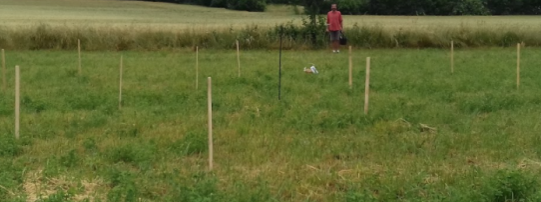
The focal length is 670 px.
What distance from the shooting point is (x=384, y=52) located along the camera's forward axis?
2236 cm

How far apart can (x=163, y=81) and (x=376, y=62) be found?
22.0 ft

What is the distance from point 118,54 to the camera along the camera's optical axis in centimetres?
2126

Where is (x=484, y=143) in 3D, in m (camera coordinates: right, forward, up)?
(2.58, 8.13, -0.51)

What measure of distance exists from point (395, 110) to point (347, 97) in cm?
157

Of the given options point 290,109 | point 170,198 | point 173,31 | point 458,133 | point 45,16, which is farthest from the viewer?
point 45,16

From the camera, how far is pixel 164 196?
5.87 metres

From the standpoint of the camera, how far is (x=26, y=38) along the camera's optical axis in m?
23.2

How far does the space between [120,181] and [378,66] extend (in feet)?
38.7

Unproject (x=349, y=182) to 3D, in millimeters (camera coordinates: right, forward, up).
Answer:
(758, 6425, -777)

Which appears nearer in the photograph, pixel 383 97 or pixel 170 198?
pixel 170 198

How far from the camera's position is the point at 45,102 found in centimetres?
1084

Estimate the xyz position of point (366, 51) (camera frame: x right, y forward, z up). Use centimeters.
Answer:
(330, 2289, 170)

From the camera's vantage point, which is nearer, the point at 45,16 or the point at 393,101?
the point at 393,101

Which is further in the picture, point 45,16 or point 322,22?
point 45,16

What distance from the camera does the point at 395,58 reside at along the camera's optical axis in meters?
19.6

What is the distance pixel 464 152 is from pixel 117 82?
8.26m

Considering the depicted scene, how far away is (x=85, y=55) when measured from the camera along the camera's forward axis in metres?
20.6

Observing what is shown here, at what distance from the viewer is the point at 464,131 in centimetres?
888

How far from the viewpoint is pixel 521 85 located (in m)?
13.4

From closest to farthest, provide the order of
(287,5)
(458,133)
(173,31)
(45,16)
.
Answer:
(458,133)
(173,31)
(45,16)
(287,5)

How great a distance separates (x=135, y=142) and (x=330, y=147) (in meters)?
2.36

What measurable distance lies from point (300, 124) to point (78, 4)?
48475mm
